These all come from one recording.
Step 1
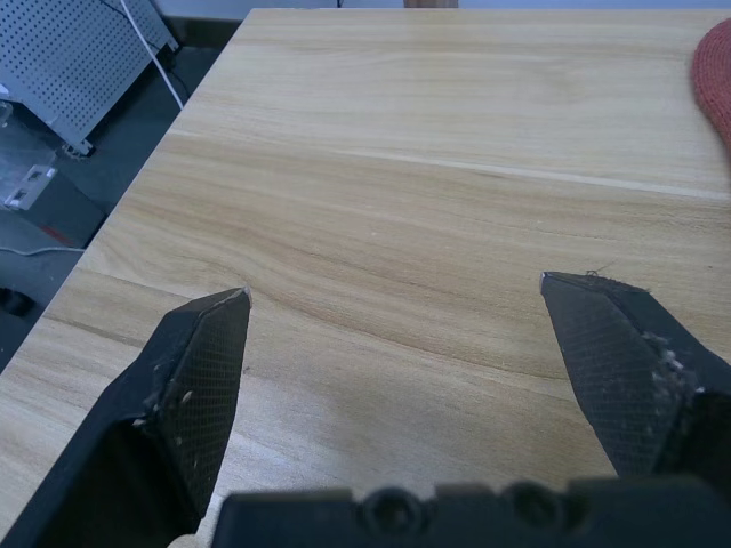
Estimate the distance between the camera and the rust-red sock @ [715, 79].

187 millimetres

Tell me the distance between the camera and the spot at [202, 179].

226 millimetres

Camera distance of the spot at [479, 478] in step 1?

128 millimetres

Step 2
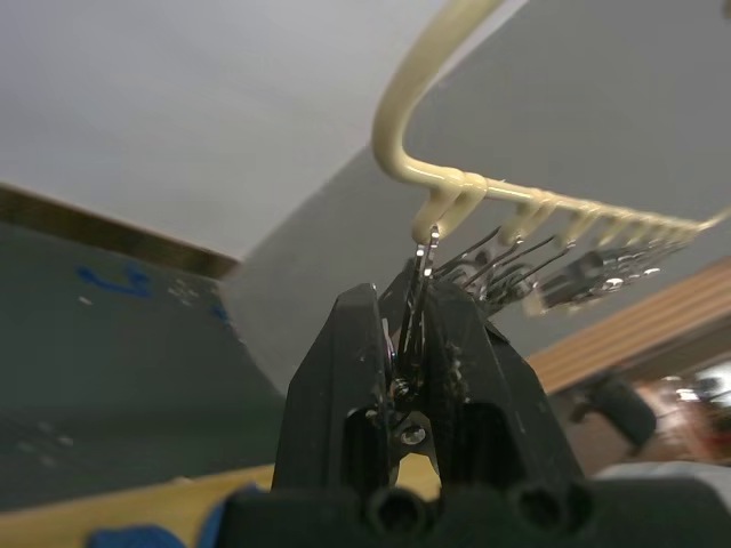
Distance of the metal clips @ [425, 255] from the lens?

89 millimetres

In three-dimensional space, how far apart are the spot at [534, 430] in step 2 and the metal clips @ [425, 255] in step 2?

39 millimetres

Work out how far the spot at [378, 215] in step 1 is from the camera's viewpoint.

189 millimetres

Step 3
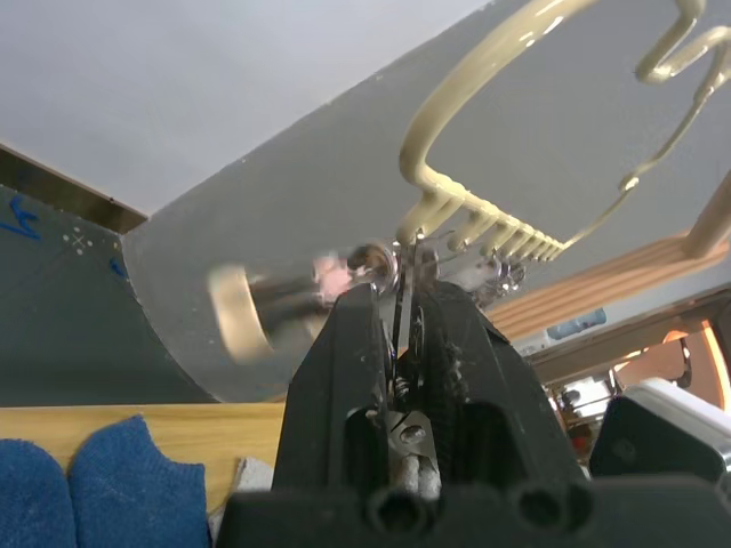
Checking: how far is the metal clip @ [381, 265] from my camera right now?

107 millimetres

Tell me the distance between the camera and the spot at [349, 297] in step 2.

87 millimetres

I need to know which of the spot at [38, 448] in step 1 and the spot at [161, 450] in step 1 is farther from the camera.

The spot at [38, 448] in step 1

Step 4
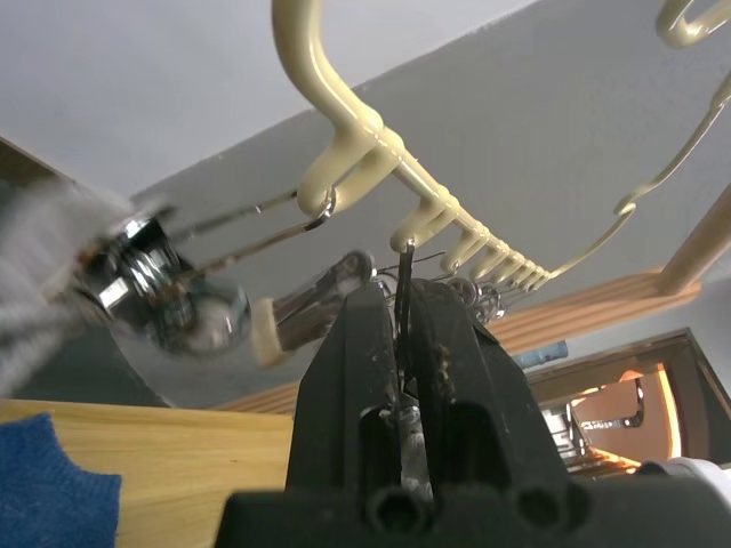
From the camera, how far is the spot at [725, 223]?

328 millimetres

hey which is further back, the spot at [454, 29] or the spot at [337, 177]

The spot at [454, 29]

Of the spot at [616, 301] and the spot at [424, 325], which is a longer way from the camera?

The spot at [616, 301]

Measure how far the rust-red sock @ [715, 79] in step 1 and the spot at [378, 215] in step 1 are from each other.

155 millimetres

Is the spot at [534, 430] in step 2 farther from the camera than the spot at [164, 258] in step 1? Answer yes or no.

No

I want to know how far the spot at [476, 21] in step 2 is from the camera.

83 millimetres

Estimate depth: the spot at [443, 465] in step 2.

69 millimetres

